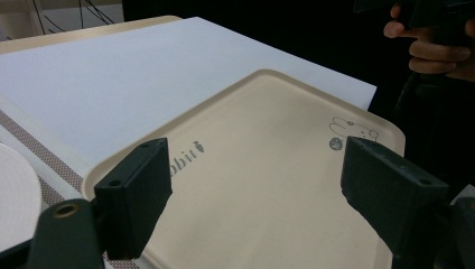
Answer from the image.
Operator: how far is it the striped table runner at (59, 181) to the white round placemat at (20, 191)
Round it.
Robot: about 2 inches
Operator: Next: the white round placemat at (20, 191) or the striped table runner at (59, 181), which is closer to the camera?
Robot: the white round placemat
